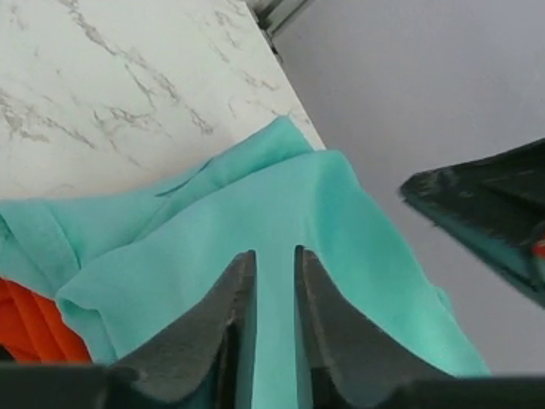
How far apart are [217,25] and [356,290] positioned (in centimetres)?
28.3

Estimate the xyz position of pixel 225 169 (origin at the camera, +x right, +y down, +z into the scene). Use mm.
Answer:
(-25, -19, 307)

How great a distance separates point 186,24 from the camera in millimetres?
458

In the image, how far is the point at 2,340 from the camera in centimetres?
21.6

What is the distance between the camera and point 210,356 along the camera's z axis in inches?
3.23

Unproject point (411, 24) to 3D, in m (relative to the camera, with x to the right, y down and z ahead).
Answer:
(0.121, -0.157, 0.500)

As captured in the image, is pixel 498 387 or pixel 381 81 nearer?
pixel 498 387

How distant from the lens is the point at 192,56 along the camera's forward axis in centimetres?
44.2

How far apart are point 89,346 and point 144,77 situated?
0.782 ft

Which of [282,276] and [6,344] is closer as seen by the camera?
[6,344]

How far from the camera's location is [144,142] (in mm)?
368

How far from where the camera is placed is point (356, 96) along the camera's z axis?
54.4 cm

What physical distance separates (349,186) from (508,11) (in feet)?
0.77

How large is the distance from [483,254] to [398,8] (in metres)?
0.33

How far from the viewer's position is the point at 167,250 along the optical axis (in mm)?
233

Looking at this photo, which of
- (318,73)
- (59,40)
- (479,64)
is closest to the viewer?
(59,40)

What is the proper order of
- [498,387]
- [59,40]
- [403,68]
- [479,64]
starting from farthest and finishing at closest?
[403,68] → [479,64] → [59,40] → [498,387]

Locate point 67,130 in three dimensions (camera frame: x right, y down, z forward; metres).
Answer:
(-0.118, -0.043, 0.332)

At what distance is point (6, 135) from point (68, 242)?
12.3 cm

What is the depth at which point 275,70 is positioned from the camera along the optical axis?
0.51 meters

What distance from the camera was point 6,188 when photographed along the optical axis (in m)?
0.29

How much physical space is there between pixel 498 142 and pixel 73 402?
48.4 cm

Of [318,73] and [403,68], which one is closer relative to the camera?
[403,68]
